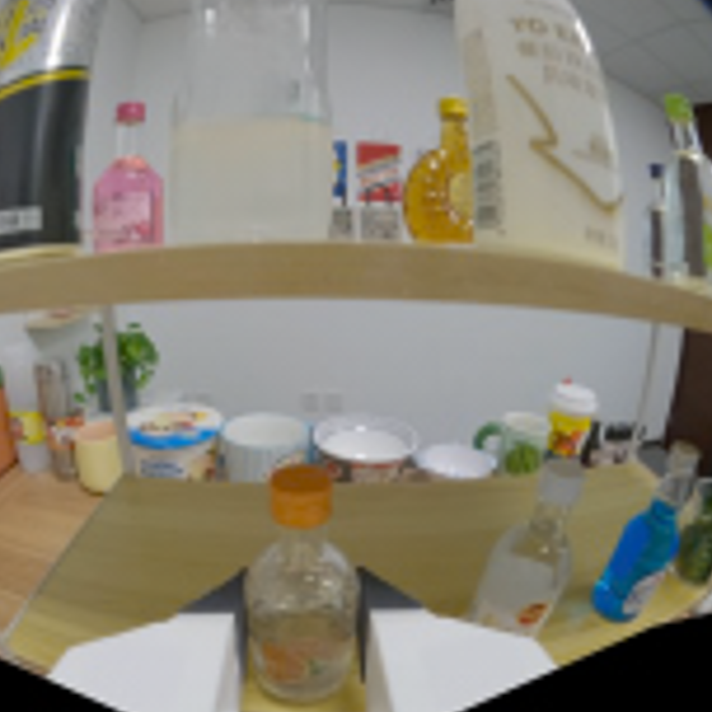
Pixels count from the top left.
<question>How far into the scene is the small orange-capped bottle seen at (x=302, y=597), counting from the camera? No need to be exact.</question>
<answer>0.11 m</answer>
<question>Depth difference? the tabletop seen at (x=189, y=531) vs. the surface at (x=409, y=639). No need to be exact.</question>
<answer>0.15 m</answer>
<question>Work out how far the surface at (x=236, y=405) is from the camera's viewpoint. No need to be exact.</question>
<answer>1.98 m</answer>
